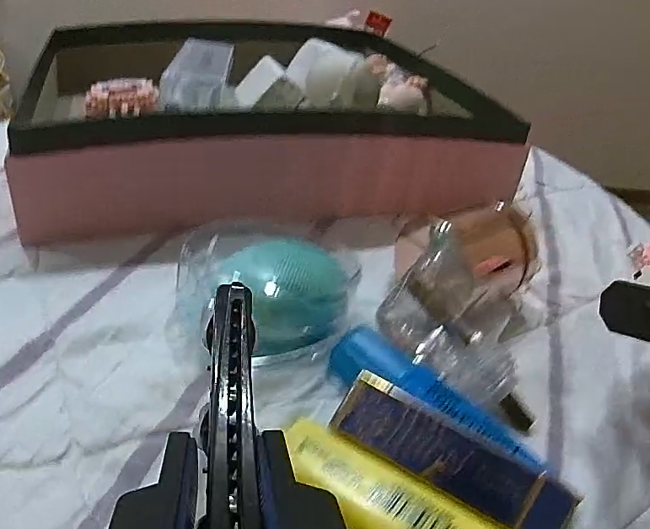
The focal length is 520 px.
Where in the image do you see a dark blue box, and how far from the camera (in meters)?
(452,467), 0.136 meters

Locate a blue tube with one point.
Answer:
(401, 375)

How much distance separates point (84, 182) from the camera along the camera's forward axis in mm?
205

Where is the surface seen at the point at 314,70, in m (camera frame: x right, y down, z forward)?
(-0.003, -0.109, 0.280)

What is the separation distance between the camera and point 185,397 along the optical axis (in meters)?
0.16

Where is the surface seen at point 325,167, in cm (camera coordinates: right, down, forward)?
(0.1, -4.6, 24.7)

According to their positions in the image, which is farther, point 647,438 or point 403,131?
point 403,131

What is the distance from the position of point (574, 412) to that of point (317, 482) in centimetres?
11.4

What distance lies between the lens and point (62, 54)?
35.1 centimetres

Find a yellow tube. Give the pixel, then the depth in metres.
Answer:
(401,518), 0.126 metres

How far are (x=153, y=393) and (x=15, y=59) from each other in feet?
4.25

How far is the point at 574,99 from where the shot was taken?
1857mm

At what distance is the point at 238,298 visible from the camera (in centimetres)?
13.5

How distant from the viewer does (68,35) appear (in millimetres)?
348

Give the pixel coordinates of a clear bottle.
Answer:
(443,299)

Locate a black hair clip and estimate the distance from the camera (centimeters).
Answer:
(233,400), 11.6 centimeters

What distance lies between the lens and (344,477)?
13.5 cm

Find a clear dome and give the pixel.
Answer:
(283, 290)

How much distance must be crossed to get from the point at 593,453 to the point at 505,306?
0.215 ft

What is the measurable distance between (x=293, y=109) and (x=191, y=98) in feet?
0.17

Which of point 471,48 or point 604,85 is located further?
point 604,85

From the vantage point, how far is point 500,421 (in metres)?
0.17

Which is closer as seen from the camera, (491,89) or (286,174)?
(286,174)
